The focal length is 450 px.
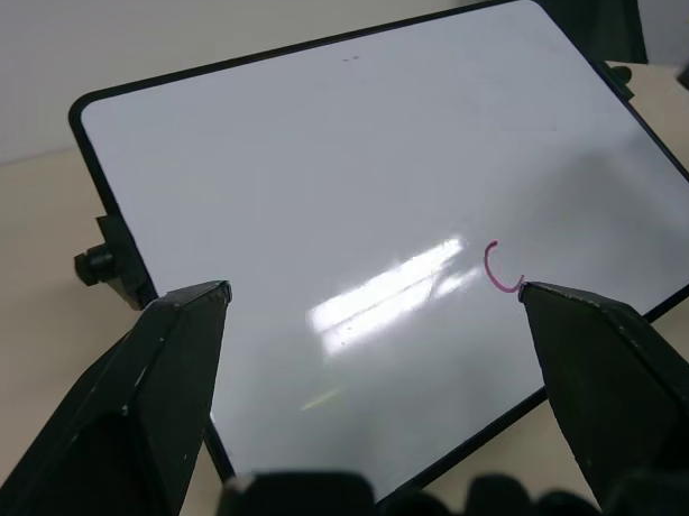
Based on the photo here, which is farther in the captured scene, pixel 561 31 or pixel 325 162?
pixel 561 31

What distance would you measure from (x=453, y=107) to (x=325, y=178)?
85mm

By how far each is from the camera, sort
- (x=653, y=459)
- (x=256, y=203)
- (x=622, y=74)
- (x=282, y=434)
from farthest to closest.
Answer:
(x=622, y=74) > (x=256, y=203) > (x=282, y=434) > (x=653, y=459)

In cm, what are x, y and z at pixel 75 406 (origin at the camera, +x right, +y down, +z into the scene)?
(-3.7, 2.0, 6.0)

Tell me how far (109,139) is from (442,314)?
0.514ft

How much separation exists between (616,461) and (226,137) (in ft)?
0.586

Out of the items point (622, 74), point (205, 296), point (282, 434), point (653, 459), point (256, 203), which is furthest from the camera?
point (622, 74)

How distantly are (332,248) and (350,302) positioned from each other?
2.4 cm

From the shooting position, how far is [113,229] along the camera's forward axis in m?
0.165

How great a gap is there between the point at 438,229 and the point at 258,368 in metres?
0.097

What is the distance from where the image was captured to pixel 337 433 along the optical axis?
15.5 centimetres

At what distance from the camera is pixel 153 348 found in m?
0.067

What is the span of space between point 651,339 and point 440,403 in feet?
0.343

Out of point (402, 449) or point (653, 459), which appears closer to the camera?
point (653, 459)

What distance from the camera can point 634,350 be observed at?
6.8cm

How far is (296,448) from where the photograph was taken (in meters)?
0.150

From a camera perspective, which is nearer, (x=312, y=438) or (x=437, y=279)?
(x=312, y=438)

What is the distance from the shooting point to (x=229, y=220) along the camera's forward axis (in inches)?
7.05

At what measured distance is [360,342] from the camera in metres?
0.169

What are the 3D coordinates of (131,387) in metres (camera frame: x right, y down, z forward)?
(-0.030, 0.018, 0.061)

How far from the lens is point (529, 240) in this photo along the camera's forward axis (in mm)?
204

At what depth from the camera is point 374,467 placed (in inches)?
5.99

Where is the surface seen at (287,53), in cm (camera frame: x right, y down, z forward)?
(-2.8, -10.3, 22.2)
